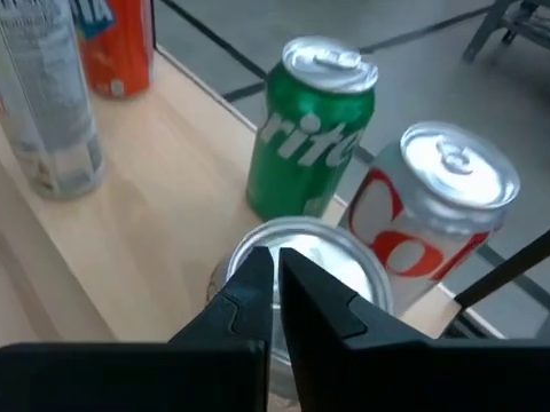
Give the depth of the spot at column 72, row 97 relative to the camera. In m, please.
0.216m.
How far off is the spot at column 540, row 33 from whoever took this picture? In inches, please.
91.1in.
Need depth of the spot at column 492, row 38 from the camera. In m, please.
2.802m.
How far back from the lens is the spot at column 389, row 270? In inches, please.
7.6in.
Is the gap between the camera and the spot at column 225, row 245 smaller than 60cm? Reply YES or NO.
YES.
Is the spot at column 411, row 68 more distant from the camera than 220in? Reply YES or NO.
NO.
